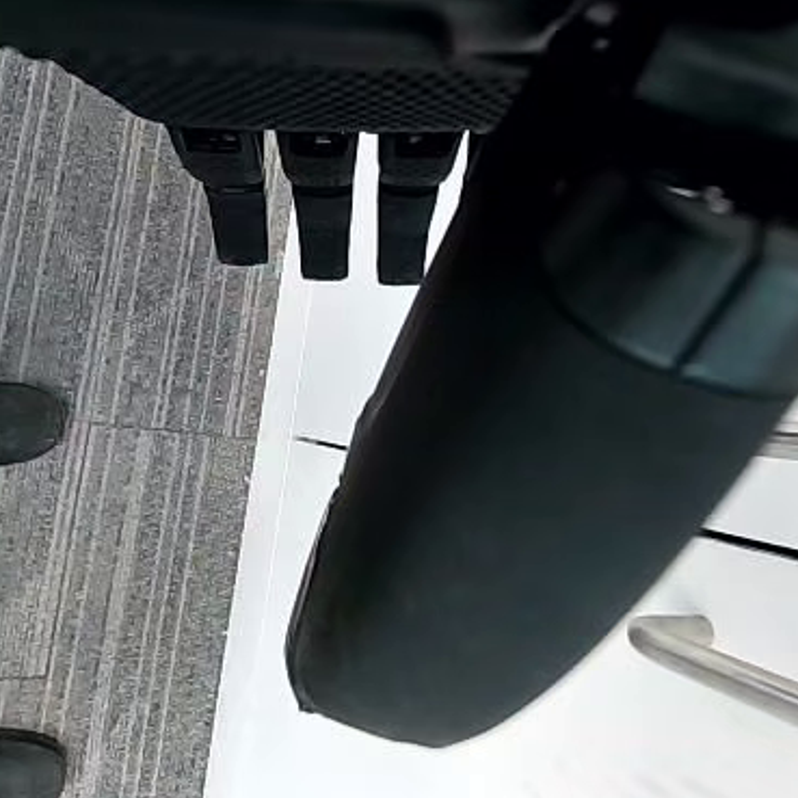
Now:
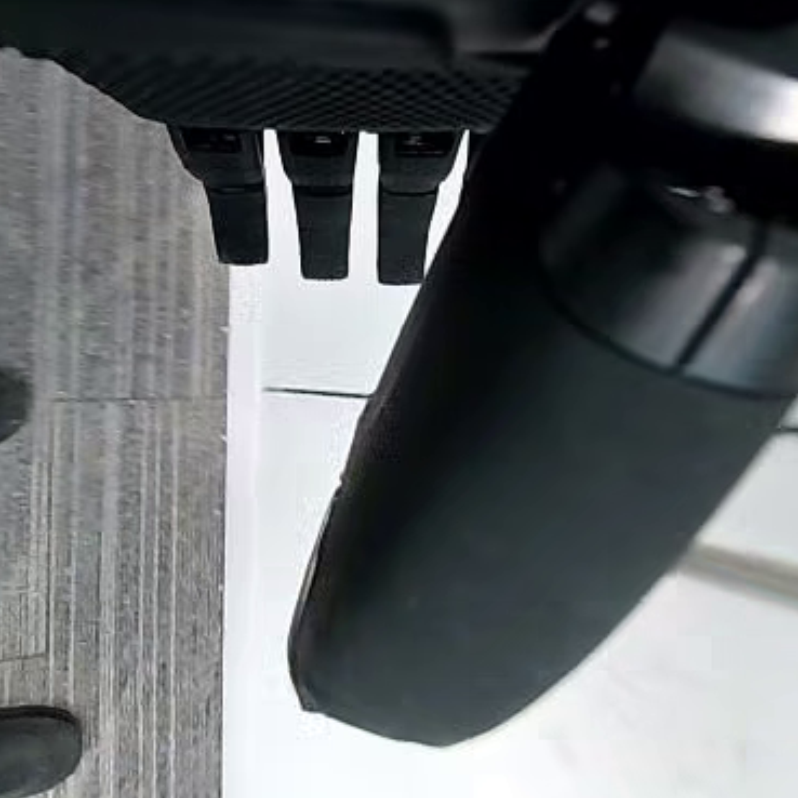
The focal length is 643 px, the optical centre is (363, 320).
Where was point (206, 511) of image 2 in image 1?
[221, 551]
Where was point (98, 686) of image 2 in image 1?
[89, 718]
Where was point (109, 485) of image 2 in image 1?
[131, 513]
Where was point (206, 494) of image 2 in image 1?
[223, 533]
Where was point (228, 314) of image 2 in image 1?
[267, 358]
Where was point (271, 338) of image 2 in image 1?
[310, 388]
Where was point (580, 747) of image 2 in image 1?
out of view
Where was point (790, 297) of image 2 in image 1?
on the gripper
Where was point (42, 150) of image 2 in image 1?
[115, 182]
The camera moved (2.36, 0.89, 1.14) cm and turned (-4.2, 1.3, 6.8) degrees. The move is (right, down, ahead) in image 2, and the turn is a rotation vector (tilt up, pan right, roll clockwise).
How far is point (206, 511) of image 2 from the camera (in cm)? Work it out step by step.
Same point in image 1: (221, 551)
Lens distortion: small
Corrected for the turn = (221, 551) rotated by (4.2, -1.3, -6.8) degrees = (234, 516)
Disparity in x = 234 − 206 = 28 px
Pixels from centre = 234 − 363 = -129 px
Depth = (focal length × move right − pixels from centre × move ahead) / disparity = (643 × 2.36 − (-129) × 1.14) / 28 = (1517.48 − (-147.06)) / 28 = 1664.54 / 28 = 59.4 cm
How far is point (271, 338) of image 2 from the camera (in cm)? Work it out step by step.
Same point in image 1: (310, 388)
Lens distortion: small
Corrected for the turn = (310, 388) rotated by (4.2, -1.3, -6.8) degrees = (301, 347)
Disparity in x = 301 − 271 = 30 px
Pixels from centre = 301 − 363 = -62 px
Depth = (focal length × move right − pixels from centre × move ahead) / disparity = (643 × 2.36 − (-62) × 1.14) / 30 = (1517.48 − (-70.68)) / 30 = 1588.16 / 30 = 52.9 cm
